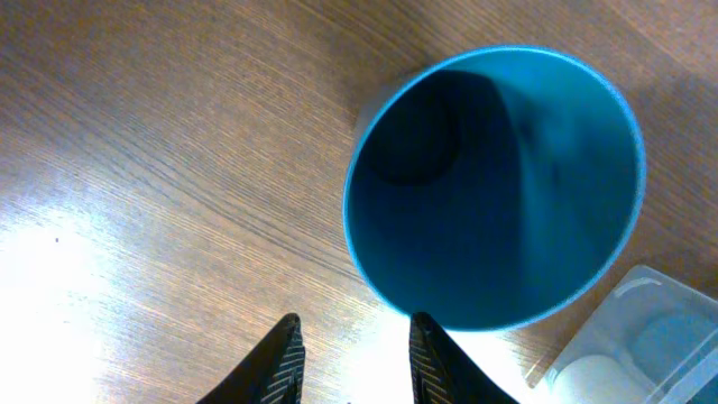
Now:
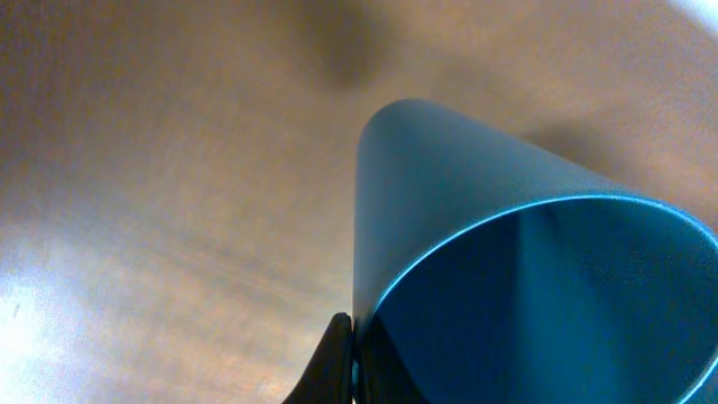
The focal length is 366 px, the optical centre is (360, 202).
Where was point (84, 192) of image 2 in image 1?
[122, 127]
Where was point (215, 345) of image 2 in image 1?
[251, 299]
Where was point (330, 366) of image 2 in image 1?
on the gripper
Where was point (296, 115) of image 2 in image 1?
[356, 52]
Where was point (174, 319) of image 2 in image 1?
[210, 269]
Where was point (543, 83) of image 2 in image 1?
[662, 30]
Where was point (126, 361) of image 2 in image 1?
[162, 306]
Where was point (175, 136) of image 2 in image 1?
[219, 69]
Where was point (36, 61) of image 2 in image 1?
out of view
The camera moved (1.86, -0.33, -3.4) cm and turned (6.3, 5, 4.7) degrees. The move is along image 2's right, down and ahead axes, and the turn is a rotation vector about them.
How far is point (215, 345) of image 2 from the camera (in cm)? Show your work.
In image 1: (251, 299)
Lens distortion: small
Corrected for the turn = (251, 299) rotated by (-6.3, -5, -4.7) degrees = (221, 358)
Parallax in y = 358 - 345 = 13 px
Pixels from centre = 358 - 202 = 156 px
Depth = (focal length × move down - pixels from centre × move ahead) / parallax = (366 × (-0.33) - 156 × (-3.4)) / 13 = (-120.78 - (-530.4)) / 13 = 409.62 / 13 = 31.5 cm
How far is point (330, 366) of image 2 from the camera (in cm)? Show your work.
In image 1: it moves with the camera, so can't triangulate
Depth ≈ 6.5 cm
